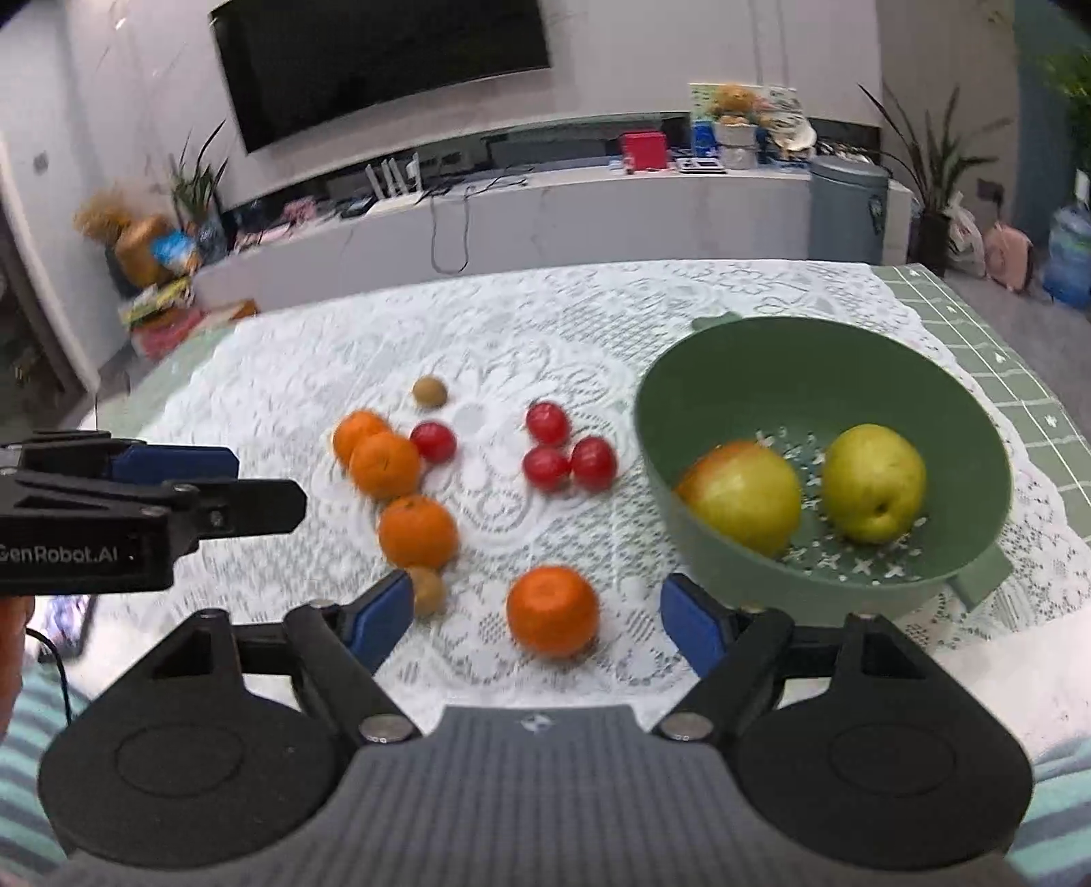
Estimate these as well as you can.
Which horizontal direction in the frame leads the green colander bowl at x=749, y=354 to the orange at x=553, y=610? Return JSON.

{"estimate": "left"}

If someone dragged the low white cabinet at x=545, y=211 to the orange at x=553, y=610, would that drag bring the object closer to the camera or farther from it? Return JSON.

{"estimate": "closer"}

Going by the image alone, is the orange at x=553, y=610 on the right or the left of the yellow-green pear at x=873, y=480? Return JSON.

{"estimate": "left"}

